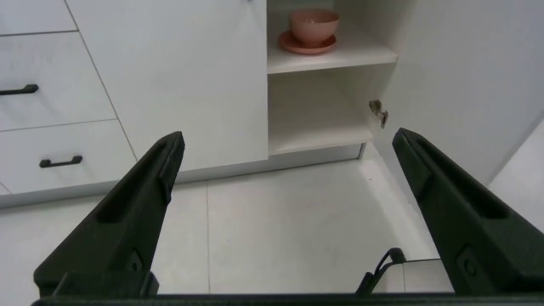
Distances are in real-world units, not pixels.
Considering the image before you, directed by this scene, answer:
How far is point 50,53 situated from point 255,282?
2.316 ft

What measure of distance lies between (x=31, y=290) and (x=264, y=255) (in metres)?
0.597

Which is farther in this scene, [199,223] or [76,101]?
[199,223]

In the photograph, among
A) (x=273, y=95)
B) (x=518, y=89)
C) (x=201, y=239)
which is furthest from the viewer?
(x=273, y=95)

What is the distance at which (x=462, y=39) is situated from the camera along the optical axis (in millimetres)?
588

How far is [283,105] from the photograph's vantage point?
105.4 cm

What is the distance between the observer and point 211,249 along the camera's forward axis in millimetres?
783

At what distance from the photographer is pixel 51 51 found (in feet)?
1.907

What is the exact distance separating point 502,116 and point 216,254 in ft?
2.446

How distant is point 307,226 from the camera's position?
838mm

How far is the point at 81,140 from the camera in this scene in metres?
0.731

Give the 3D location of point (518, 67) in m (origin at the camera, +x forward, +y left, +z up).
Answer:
(0.507, -0.456, 0.167)

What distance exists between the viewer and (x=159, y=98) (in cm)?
68.8

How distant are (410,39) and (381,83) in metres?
0.162

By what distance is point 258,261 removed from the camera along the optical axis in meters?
0.759

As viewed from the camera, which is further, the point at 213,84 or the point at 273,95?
the point at 273,95

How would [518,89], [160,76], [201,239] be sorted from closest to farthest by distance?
[518,89] → [160,76] → [201,239]

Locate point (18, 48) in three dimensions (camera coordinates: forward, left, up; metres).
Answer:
(0.570, 0.526, 0.227)

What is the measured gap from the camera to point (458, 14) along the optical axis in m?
0.583

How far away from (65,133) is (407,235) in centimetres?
98.3

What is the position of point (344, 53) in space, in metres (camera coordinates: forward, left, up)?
(0.774, -0.204, 0.291)

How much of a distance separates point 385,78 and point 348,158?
0.321m

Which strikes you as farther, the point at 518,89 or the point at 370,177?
the point at 370,177
